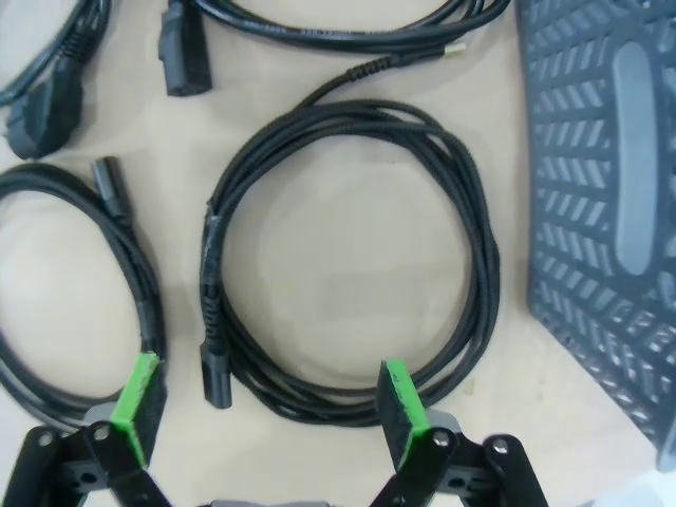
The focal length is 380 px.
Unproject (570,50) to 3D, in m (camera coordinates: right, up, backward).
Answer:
(0.100, 0.092, -0.126)

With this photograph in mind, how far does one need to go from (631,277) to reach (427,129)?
0.107 metres

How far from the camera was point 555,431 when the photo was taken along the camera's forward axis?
0.776 ft

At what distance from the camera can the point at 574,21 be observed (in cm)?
11.7

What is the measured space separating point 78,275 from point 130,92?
0.341 feet

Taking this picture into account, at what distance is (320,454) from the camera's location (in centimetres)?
22.2

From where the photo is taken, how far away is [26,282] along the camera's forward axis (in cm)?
18.0

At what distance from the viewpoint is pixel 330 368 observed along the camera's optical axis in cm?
20.6

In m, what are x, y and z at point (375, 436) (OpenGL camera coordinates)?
(0.023, -0.107, -0.221)

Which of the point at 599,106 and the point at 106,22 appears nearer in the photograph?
the point at 599,106

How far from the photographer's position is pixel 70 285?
183 mm

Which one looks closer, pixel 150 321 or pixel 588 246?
pixel 588 246

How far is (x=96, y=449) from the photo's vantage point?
0.072m

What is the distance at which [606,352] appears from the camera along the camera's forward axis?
130 millimetres

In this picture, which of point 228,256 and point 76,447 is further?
point 228,256

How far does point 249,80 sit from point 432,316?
0.153 meters

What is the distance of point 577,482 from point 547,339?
0.178 meters

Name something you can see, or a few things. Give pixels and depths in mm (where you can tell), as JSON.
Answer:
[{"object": "cables", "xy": [211, 286]}, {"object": "table", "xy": [338, 306], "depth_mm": 198}]
